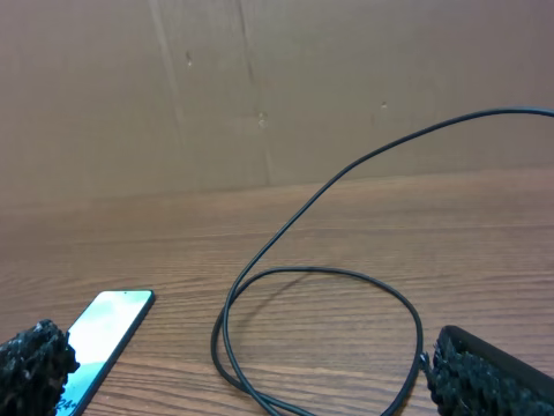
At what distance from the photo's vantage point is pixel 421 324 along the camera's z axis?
12.98 inches

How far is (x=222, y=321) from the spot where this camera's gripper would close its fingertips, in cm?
28.6

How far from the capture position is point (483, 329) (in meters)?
0.32

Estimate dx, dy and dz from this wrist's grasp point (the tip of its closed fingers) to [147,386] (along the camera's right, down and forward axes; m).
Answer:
(-0.105, 0.117, 0.217)

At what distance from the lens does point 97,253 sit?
1.767 feet

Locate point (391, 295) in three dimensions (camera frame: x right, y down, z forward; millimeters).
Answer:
(110, 84, 367)

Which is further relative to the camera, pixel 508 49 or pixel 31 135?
pixel 31 135

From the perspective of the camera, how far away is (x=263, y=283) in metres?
0.41

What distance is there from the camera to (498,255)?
0.40 metres

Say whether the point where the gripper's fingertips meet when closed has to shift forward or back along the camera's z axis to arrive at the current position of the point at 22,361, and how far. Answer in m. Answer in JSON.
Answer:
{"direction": "back", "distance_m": 0.023}

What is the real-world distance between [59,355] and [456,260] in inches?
15.49

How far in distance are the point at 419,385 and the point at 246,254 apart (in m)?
0.25

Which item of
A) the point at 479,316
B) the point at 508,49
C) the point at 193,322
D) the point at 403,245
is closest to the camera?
the point at 479,316

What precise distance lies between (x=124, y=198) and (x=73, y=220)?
103 mm

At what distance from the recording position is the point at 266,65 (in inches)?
22.55

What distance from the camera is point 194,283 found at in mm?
435

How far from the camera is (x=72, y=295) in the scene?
45.2 cm

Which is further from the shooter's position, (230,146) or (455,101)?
(230,146)

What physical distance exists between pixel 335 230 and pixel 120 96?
0.44 m

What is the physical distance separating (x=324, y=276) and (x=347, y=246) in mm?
61

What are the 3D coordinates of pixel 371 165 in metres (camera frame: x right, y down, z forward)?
(0.149, -0.067, 0.608)

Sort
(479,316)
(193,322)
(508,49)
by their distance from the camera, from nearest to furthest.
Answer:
(479,316) → (193,322) → (508,49)

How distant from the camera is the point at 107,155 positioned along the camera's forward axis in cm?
69.8

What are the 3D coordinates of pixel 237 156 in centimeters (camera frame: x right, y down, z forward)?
(-7.0, -8.9, 64.8)

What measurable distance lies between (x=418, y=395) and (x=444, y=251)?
18.7 cm

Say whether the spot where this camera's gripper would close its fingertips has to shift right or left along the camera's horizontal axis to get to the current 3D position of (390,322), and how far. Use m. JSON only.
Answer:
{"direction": "right", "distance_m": 0.106}

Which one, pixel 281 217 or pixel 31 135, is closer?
pixel 281 217
